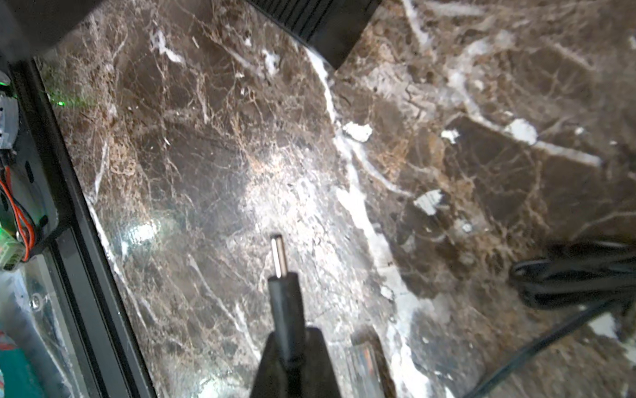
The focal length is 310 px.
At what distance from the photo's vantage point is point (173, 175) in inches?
6.78

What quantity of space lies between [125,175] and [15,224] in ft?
0.33

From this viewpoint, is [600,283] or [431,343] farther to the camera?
[431,343]

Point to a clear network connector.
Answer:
[368, 374]

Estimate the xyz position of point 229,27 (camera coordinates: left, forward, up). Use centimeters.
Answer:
(4.6, 15.0, 8.3)

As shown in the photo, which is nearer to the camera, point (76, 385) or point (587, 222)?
point (587, 222)

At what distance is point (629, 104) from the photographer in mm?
104

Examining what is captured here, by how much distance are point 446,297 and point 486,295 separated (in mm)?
14

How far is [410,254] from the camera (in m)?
0.13

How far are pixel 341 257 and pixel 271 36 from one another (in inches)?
4.03

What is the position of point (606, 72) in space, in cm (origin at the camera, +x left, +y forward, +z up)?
(-9.3, 10.5, 3.9)

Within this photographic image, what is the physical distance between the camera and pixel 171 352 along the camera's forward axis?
18.6cm

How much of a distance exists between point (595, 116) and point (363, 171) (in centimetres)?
7.9

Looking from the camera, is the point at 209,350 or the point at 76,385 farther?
the point at 76,385

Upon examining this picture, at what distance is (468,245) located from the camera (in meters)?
0.12

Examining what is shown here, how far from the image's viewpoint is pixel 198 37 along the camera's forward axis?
15.7 cm

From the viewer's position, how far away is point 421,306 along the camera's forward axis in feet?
0.44

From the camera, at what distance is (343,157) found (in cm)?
13.7

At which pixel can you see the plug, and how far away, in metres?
[284, 293], 0.075 metres
